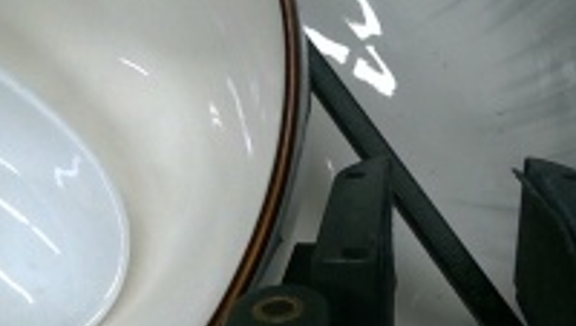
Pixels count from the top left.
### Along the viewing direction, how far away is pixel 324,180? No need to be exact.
14 centimeters.

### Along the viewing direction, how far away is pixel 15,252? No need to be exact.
13 centimeters.

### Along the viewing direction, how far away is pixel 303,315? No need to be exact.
7 centimeters.

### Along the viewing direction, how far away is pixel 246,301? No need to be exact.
7 centimeters.

